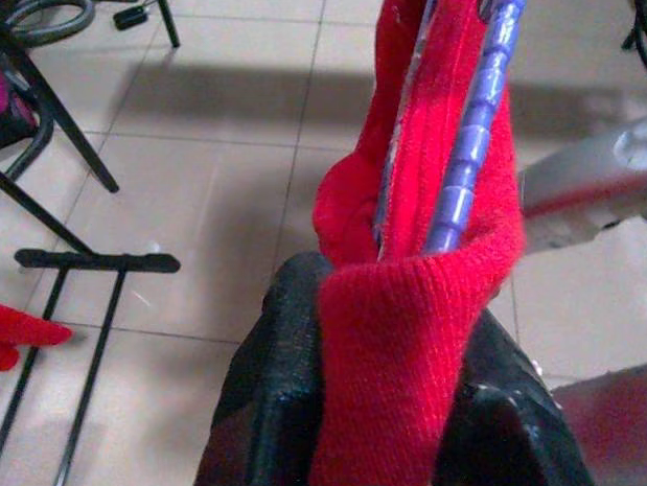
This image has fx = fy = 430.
Point (46, 138) lies at roughly 116 centimeters from the camera.
Seen from the camera, point (485, 118) lies at a depth of 7 centimeters.
From the viewpoint of this photo, point (419, 457) is 5 centimeters away.
From where the picture was taken, the red cloth seen at (411, 333) is about 5 centimeters away.
Relative to the camera, point (627, 372) sits at a depth of 32 centimeters.
Point (175, 314) has a depth from the camera of 93 centimeters.
Point (475, 129) has a depth from the camera of 7 centimeters.
